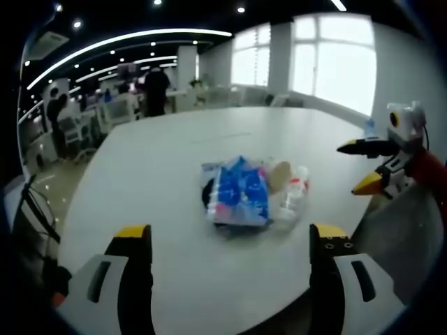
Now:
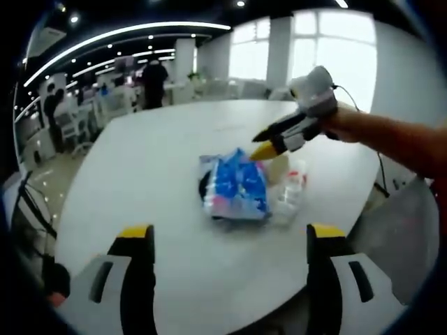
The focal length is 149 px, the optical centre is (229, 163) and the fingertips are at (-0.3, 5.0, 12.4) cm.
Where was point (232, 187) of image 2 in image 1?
[234, 195]
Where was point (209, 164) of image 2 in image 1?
[212, 172]
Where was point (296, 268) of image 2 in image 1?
[298, 272]
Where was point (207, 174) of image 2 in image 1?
[210, 181]
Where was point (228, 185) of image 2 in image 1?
[230, 193]
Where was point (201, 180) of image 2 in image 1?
[204, 188]
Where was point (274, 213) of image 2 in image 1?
[275, 220]
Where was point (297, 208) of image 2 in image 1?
[298, 214]
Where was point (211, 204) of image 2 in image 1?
[214, 211]
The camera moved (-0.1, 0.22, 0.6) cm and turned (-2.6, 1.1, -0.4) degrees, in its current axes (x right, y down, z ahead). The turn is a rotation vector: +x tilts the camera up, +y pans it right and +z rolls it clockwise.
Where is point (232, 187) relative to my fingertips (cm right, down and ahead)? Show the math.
Same point in image 1: (234, 195)
Lens distortion: small
Without the rotation = (234, 195) rotated by (2.6, -1.1, 0.4) degrees = (231, 188)
Disparity in x = 231 - 232 = -1 px, too small to triangulate
Estimated depth ≈ 24.0 cm
Right of the camera = (x - centre x) · depth / focal length = (232 - 229) · 24.0 / 149 = 0.5 cm
Down from the camera = (y - centre y) · depth / focal length = (187 - 163) · 24.0 / 149 = 3.9 cm
From the fingertips = (right, down, depth) - fingertips = (0.5, 3.9, 24.0) - (-0.3, 5.0, 12.4) = (0.8, -1.1, 11.6) cm
Would the fingertips close on that exact spot? no
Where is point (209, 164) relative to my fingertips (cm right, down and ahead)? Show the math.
Same point in image 1: (212, 172)
Lens distortion: small
Without the rotation = (212, 172) rotated by (2.6, -1.1, 0.4) degrees = (209, 165)
Disparity in y = 165 - 164 = 1 px, too small to triangulate
Estimated depth ≈ 37.4 cm
Right of the camera ≈ -5.2 cm
Down from the camera ≈ 0.1 cm
From the fingertips = (right, down, depth) - fingertips = (-5.2, 0.1, 37.4) - (-0.3, 5.0, 12.4) = (-4.9, -4.9, 25.0) cm
Would the fingertips close on that exact spot? no
